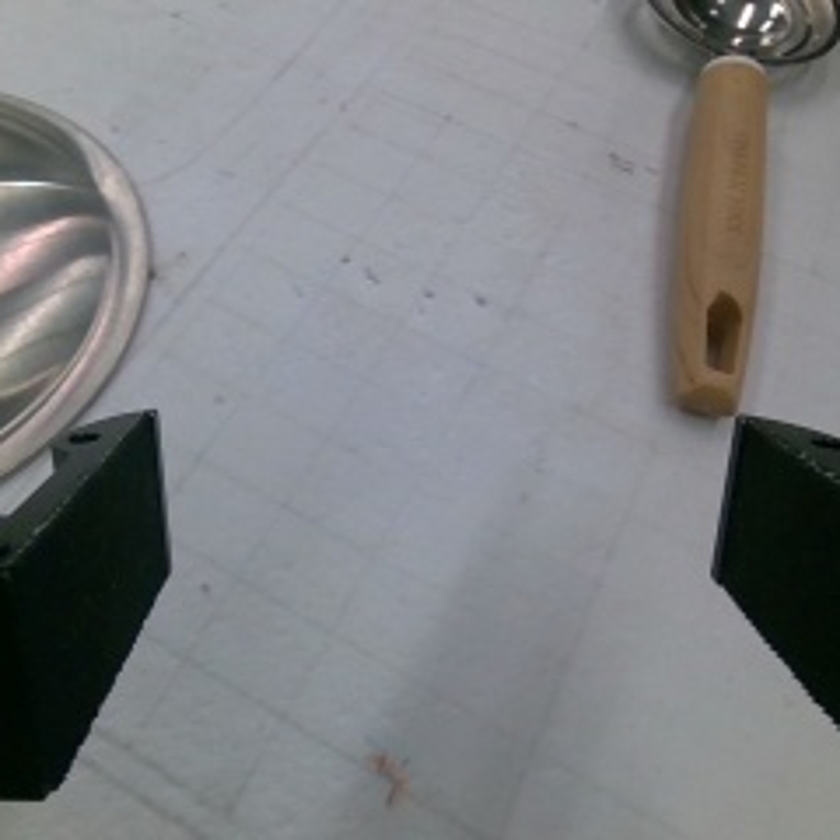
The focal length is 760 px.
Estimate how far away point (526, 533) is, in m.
0.176
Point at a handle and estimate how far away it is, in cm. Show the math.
Pixel: (719, 236)
Opposite edges: (679, 233), (759, 238)
Size in the image = √((759 - 679)² + (238 - 233)²) = 80 px
Actual size ≈ 2.1 cm
Distance from the camera = focal length × actual size / size in the image = 760 × 2.1 / 80 = 19.9 cm
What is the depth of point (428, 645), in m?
0.163
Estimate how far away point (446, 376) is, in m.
0.195
